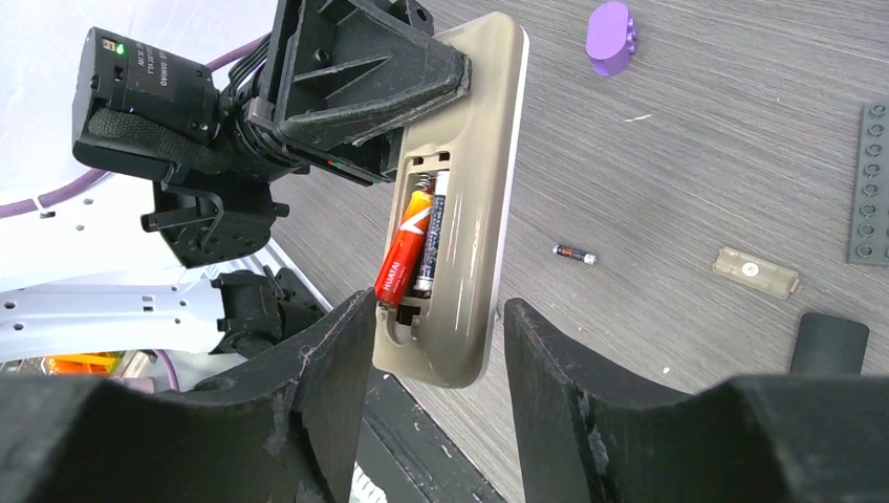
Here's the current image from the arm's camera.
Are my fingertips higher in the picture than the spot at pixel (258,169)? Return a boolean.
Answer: False
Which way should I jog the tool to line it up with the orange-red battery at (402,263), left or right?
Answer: left
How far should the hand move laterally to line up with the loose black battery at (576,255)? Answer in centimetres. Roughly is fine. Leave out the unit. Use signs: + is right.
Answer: +13
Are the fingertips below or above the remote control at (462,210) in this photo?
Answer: Below
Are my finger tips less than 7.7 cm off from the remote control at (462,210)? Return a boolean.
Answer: True
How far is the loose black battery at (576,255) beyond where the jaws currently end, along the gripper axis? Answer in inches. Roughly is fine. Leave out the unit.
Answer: 8
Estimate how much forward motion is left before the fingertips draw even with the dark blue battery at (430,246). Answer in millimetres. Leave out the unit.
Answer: 19
